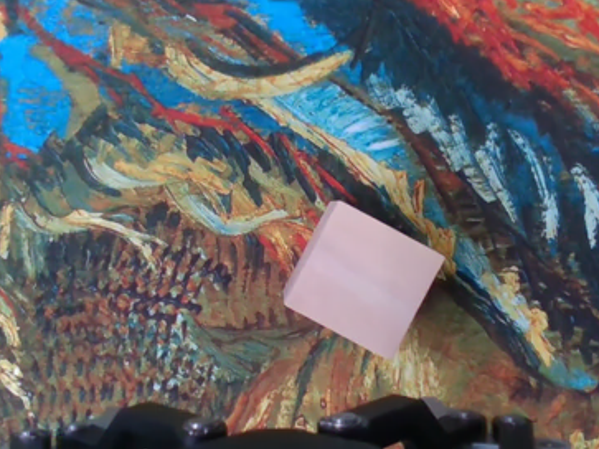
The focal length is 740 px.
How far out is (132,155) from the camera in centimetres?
41.3

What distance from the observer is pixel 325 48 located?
0.415 meters

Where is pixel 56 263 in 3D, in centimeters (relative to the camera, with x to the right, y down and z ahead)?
(-13.5, 2.1, 41.3)

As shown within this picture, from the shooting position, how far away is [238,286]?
0.418m

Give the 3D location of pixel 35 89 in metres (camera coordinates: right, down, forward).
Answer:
(-0.147, -0.075, 0.410)

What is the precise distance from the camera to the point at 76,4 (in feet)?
1.342

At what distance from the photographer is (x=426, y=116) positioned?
0.418 m

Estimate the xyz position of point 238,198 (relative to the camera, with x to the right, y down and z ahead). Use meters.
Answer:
(-0.034, -0.014, 0.416)

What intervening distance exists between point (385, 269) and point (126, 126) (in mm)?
166

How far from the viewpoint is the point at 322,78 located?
1.362 feet

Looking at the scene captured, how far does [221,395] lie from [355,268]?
0.384ft

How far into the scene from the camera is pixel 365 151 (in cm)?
41.7

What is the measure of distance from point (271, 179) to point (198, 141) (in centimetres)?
4.6

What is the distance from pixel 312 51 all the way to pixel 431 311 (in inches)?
6.30

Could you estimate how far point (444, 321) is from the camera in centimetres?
42.2

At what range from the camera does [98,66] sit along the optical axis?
1.347 feet

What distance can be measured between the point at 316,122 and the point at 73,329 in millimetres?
177

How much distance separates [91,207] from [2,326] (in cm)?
8.2
